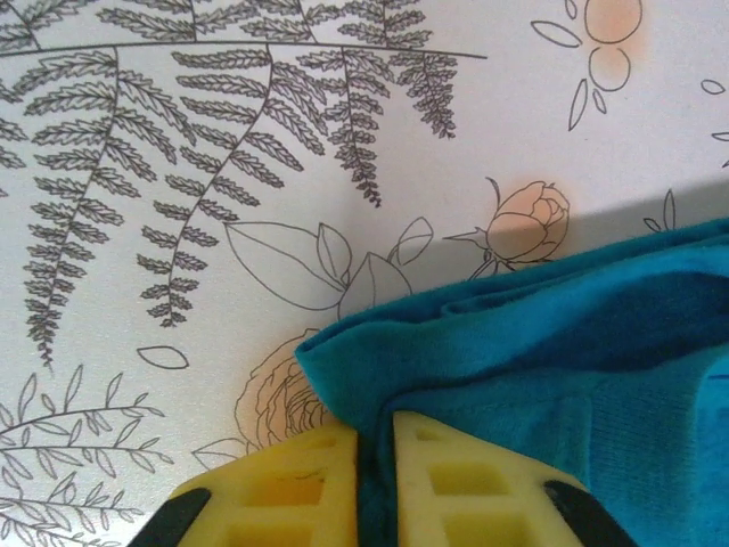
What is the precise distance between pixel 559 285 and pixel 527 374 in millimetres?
19

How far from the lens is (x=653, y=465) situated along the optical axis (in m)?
0.082

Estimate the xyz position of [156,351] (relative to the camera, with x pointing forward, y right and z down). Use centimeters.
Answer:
(8.4, -4.0, 1.5)

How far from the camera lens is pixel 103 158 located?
0.076 m

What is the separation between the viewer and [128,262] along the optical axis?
0.263ft

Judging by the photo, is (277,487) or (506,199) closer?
(277,487)

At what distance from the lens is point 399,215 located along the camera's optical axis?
0.087 meters

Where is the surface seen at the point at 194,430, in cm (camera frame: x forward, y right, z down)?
(8.8, -3.5, 3.1)

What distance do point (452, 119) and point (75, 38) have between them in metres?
0.067

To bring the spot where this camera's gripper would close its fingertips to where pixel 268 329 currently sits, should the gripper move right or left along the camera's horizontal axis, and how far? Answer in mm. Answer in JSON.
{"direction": "left", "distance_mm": 21}

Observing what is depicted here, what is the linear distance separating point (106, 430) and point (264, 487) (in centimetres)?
3.7

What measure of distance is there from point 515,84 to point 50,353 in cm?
10.2

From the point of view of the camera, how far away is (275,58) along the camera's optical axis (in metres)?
0.078

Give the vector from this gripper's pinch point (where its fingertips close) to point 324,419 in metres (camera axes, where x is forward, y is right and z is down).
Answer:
(-0.001, -0.011, -0.004)

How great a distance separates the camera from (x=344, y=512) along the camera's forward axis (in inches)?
2.51

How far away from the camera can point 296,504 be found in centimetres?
6.0

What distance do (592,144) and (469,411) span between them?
61 mm

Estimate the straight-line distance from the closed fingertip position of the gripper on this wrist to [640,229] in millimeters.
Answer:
73

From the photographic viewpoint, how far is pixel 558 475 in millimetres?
66

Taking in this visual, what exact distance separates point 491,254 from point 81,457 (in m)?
0.090

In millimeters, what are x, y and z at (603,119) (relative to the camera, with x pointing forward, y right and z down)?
(91, 49, -32)

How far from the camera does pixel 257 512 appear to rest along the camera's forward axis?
0.060 metres
